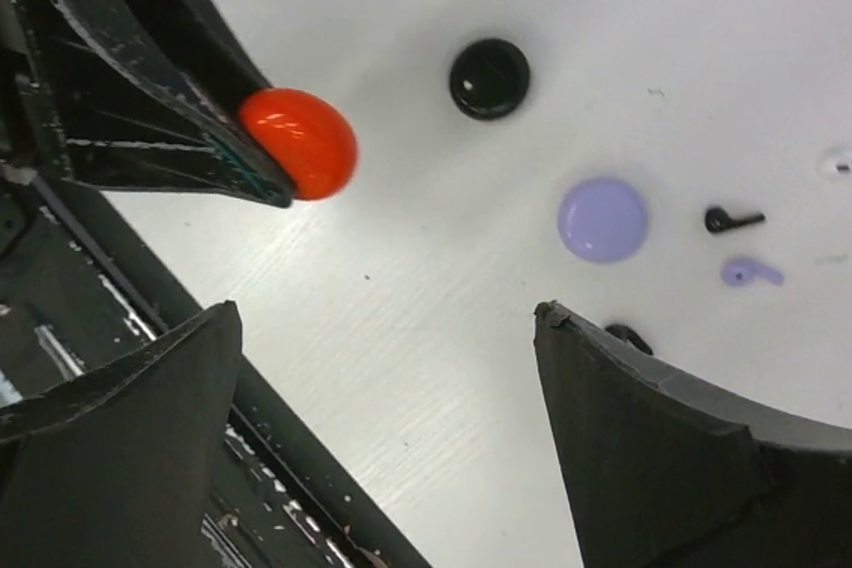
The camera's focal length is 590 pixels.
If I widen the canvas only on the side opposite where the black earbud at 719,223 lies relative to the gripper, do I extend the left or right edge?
left
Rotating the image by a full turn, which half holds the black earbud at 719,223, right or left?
right
